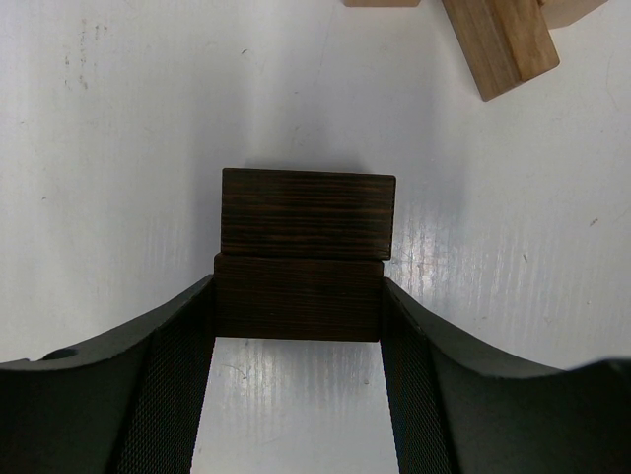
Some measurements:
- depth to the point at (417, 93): 15.5 cm
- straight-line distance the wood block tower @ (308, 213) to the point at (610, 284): 14.1 cm
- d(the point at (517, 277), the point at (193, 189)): 14.3 cm
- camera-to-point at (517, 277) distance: 16.6 cm
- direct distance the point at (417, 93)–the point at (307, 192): 6.7 cm
